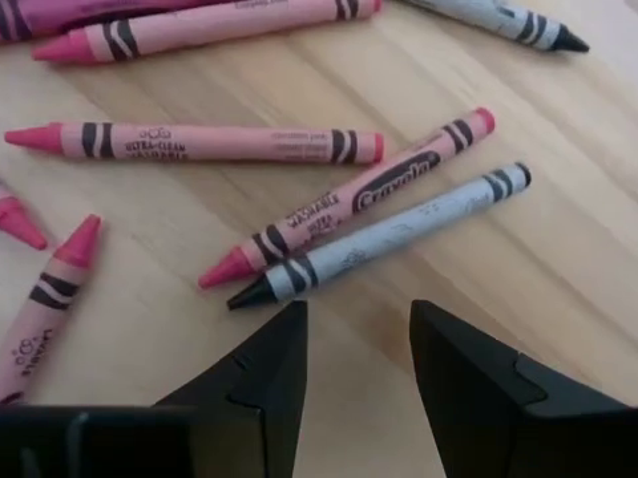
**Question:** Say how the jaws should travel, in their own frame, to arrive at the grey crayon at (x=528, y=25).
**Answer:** right: 5.1cm, then up: 7.1cm, then forward: 4.9cm

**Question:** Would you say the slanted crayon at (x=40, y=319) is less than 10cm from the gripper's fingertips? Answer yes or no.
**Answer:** yes

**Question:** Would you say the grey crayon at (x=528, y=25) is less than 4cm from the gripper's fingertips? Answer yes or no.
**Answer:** no

